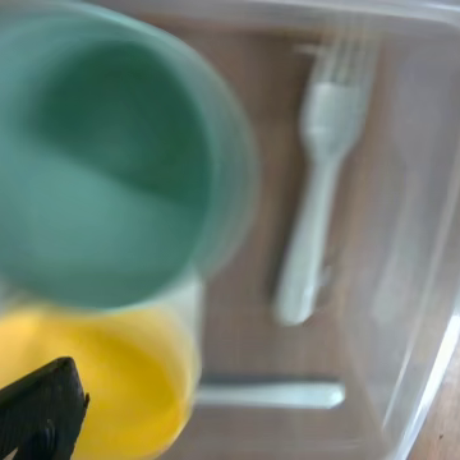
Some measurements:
Prompt: If a reach ended at the pale grey fork at (336, 104) instead of the yellow cup at (132, 417), which way must the arm go to fix it, left or right?
Response: left

Prompt: If the yellow cup at (132, 417) and the pale grey fork at (336, 104) traded places in a tray, with the pale grey fork at (336, 104) moving to where the yellow cup at (132, 417) is, which way in the image would the pale grey fork at (336, 104) move, left or right?
Response: left

